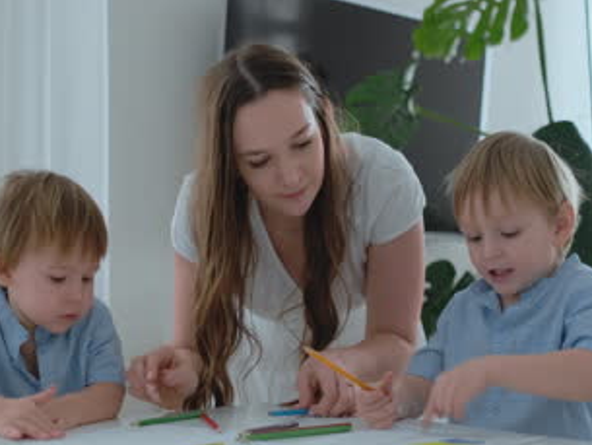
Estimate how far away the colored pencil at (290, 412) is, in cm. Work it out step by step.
Edges: (268, 412), (308, 411)
Real size across the view ~ 5.5 cm
Size in the image = sqrt((308 - 268)**2 + (412 - 411)**2) = 40 px
Focal length ~ 940 px
Depth = focal length * real size / size in the image = 940 * 5.5 / 40 = 129.2 cm
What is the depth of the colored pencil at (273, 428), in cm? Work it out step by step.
Edges: (242, 433), (298, 424)
Real size across the view ~ 6.8 cm
Size in the image = sqrt((298 - 242)**2 + (433 - 424)**2) = 57 px
Depth = focal length * real size / size in the image = 940 * 6.8 / 57 = 112.1 cm
